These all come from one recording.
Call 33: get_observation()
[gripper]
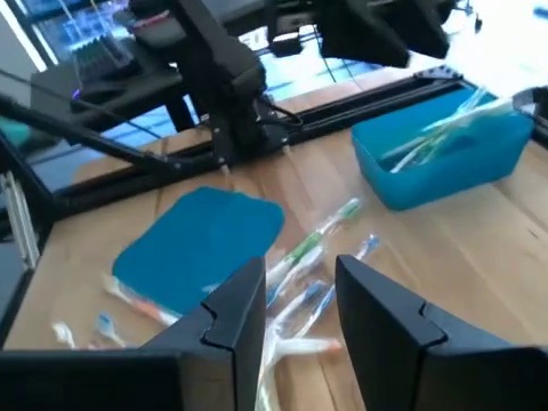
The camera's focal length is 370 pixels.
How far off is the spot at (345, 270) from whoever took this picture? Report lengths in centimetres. 9.4
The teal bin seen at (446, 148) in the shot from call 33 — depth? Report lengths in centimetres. 44.3
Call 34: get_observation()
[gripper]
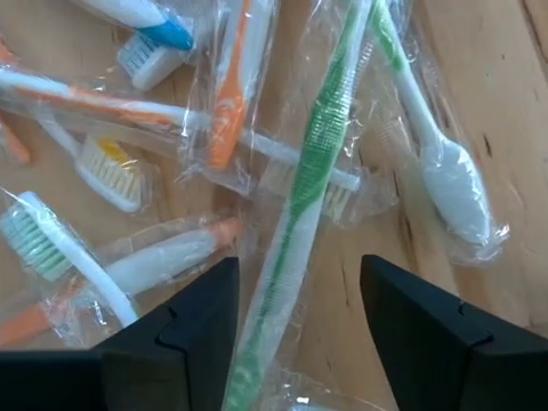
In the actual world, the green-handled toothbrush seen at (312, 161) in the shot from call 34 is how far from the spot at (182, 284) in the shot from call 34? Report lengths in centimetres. 6.5
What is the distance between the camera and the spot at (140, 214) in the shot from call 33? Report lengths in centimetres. 57.7
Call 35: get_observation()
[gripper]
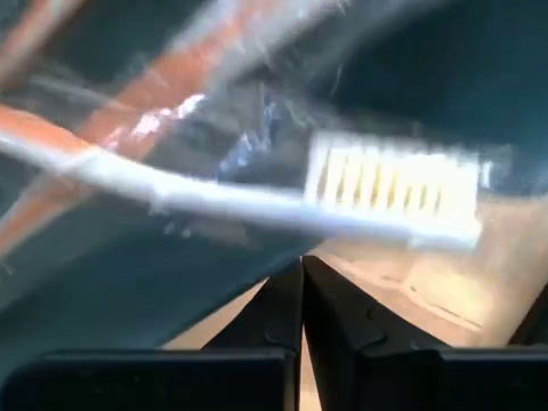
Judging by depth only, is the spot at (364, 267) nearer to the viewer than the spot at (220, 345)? no
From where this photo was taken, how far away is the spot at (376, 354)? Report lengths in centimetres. 5.4
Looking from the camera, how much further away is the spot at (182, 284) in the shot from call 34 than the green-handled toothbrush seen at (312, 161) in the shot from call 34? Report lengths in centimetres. 2.3
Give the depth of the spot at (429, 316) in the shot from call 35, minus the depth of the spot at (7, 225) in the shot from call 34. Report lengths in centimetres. 7.5
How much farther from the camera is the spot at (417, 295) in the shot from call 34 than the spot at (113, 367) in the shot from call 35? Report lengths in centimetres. 4.3
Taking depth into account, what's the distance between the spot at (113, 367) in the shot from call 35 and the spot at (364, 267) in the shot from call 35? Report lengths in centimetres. 14.7
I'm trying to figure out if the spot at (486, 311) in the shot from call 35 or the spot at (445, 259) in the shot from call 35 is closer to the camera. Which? spot at (445, 259) in the shot from call 35
